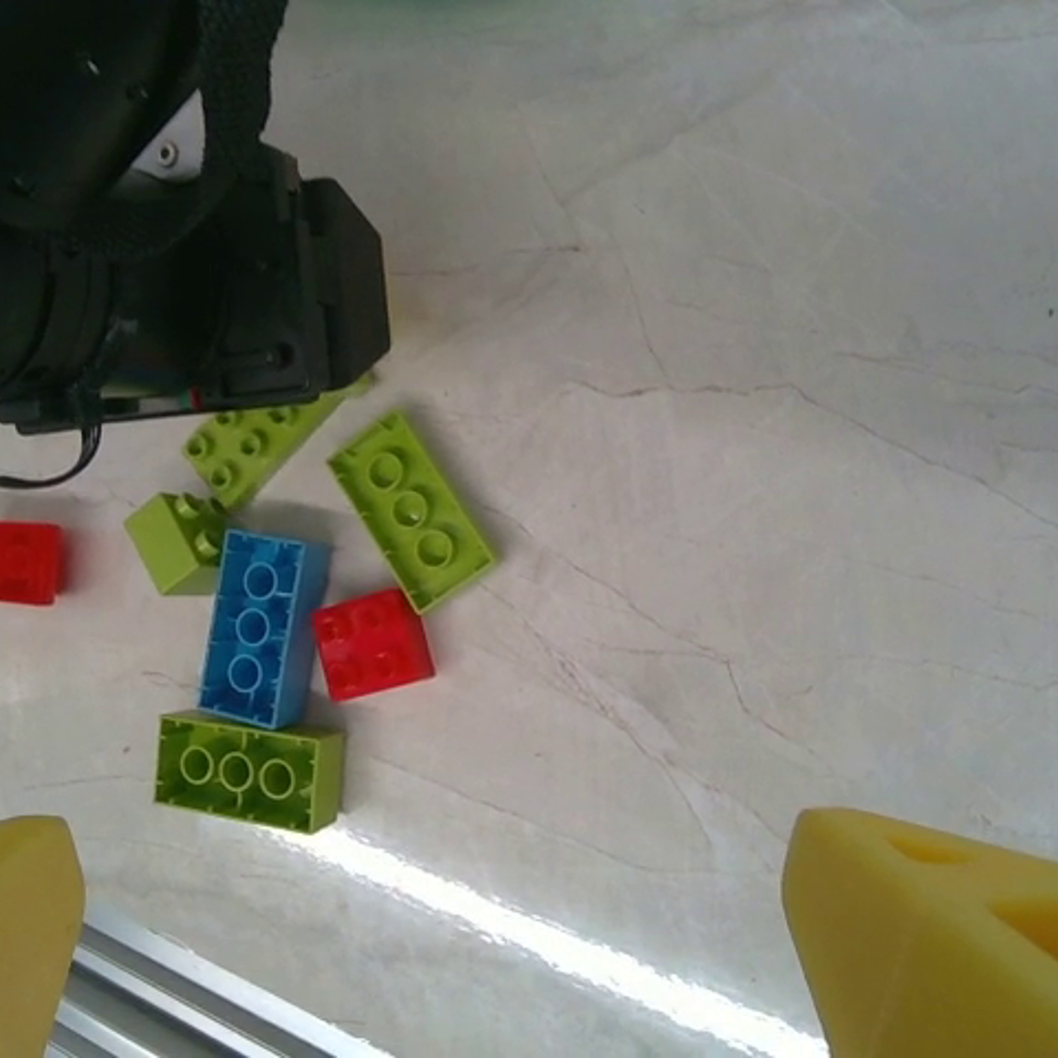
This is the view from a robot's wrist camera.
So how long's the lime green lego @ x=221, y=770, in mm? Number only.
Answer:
68
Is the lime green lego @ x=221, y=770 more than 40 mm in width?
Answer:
No
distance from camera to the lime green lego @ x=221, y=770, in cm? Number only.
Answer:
29.7
